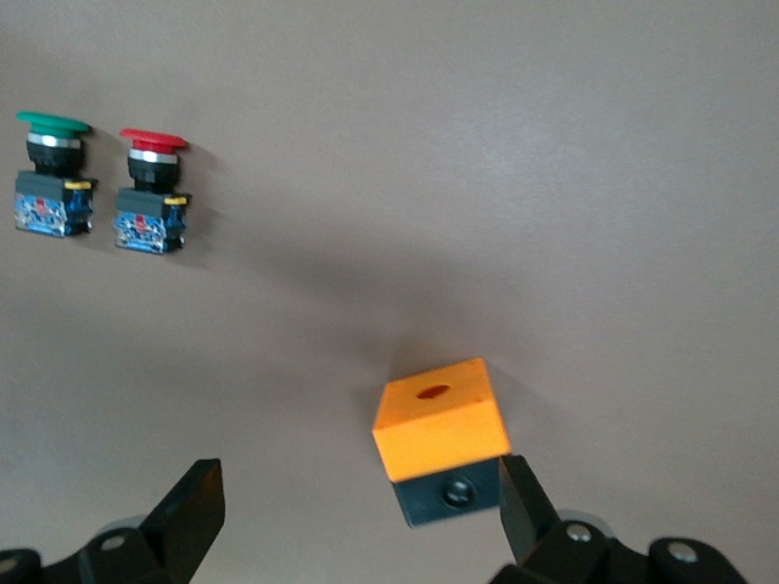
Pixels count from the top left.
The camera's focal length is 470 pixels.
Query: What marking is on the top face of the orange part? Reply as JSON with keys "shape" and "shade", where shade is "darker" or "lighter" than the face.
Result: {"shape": "oval", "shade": "darker"}
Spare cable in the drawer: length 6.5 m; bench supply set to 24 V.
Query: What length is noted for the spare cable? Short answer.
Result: 6.5 m
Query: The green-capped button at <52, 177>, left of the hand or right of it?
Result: Horizontally, the green-capped button at <52, 177> is offset from the gripper to the left.
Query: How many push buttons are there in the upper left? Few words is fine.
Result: Two push buttons
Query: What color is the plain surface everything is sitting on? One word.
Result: Gray
